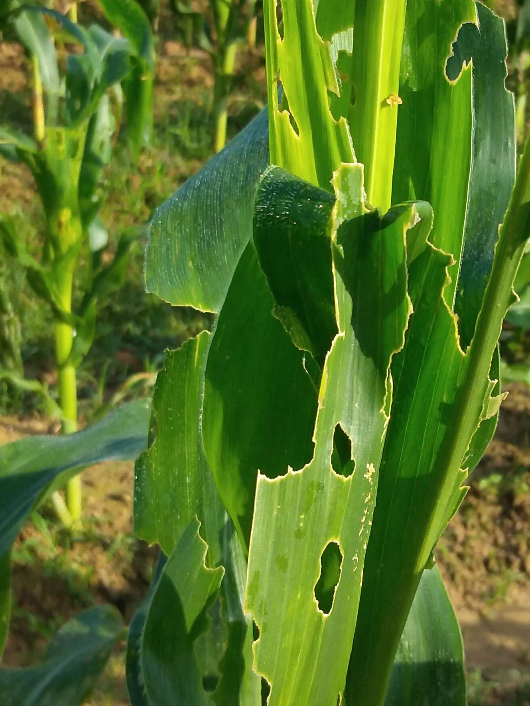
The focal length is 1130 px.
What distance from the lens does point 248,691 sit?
887 mm

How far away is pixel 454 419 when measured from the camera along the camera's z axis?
27.0 inches

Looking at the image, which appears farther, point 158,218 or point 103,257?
point 103,257

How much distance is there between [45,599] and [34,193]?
183 cm

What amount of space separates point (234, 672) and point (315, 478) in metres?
0.27

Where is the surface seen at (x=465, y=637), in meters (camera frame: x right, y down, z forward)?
(0.37, 0.52, 2.11)

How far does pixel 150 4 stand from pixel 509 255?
344 cm

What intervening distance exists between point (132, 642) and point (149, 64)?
134 cm

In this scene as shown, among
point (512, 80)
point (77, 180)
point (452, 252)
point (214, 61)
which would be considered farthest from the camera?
point (512, 80)

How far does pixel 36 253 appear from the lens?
336cm

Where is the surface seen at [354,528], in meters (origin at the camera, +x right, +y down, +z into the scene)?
(0.06, 0.11, 0.70)

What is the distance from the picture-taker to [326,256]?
661 mm

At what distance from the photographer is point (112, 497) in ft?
8.03

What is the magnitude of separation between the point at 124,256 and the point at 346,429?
5.18ft

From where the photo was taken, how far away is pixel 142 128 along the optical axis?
2279 millimetres

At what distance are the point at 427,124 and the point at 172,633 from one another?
427mm

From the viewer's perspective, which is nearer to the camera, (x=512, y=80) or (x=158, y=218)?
(x=158, y=218)

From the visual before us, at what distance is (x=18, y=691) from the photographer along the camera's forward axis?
128cm

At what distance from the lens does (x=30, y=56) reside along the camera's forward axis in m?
3.72

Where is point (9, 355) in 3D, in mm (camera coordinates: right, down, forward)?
(-581, 3, 2645)

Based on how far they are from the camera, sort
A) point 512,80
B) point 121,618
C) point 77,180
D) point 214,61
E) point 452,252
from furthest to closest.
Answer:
point 512,80 → point 214,61 → point 77,180 → point 121,618 → point 452,252

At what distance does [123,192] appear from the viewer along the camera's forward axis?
12.0 ft

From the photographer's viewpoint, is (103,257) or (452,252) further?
(103,257)
